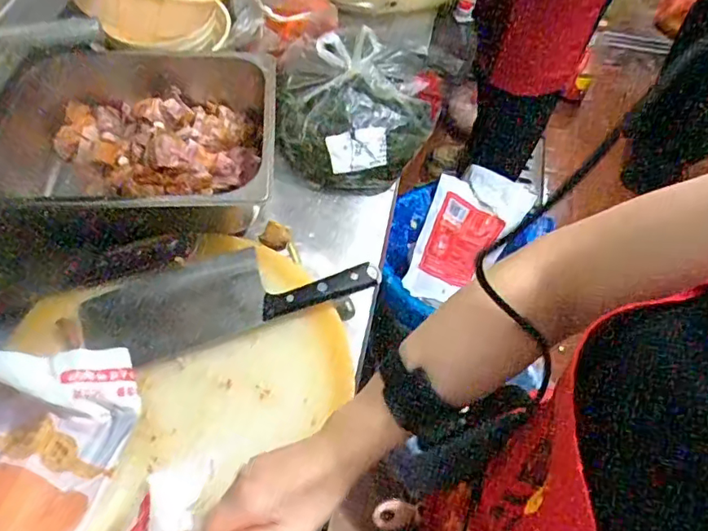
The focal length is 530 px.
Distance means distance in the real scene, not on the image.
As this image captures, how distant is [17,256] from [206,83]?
321 millimetres

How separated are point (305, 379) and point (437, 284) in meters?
0.717

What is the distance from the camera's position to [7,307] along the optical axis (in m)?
0.562

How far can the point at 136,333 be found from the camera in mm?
559

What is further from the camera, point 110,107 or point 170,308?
point 110,107

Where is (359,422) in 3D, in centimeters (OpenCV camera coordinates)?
(0.4, 11.6, 39.1)

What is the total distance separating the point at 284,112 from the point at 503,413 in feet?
1.565

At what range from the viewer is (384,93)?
25.63 inches

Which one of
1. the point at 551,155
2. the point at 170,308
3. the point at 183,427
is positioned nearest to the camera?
the point at 183,427

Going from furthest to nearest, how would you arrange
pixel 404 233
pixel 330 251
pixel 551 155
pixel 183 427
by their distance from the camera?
pixel 551 155, pixel 404 233, pixel 330 251, pixel 183 427

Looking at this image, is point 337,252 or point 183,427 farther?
point 337,252

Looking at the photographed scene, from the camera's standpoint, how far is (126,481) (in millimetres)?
496

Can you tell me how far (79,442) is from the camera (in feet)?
1.532

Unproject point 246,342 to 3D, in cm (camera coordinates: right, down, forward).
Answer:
(-11.4, 8.2, 56.0)

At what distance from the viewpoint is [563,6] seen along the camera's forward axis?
961 millimetres

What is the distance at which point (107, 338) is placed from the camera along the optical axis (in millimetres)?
550

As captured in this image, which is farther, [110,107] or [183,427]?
[110,107]

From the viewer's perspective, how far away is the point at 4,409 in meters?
0.491

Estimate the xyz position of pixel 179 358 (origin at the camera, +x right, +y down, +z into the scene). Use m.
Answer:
(-0.182, 0.098, 0.553)

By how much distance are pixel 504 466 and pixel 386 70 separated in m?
0.481

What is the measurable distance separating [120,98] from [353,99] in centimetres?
33.8

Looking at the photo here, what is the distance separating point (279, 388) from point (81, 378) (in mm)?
183

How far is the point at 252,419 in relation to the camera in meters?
0.529
